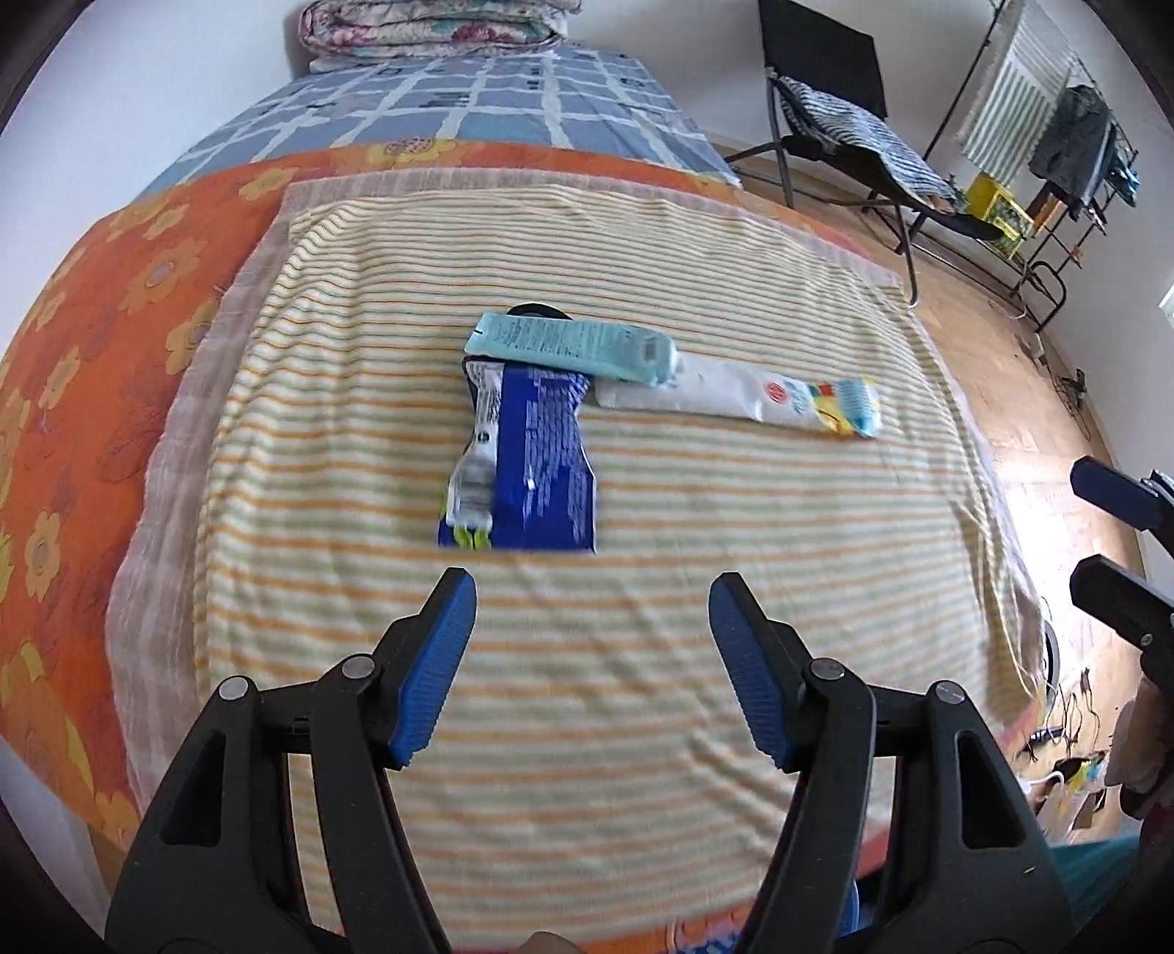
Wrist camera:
Question: Find the distance between the dark blue wrapper near (540, 459) and the pale teal packet near (573, 346). (in centimeters)
Answer: Around 6 centimetres.

Question: Tell me how long the pale teal packet is, end to end. (in centimeters)
Answer: Around 10 centimetres.

Question: Please report the distance between the lens and the dark blue wrapper. (in centimeters)
Answer: Around 19 centimetres.

Question: How far is the striped yellow towel from me, looking through this camera? (in centimeters)
Answer: Around 17 centimetres.

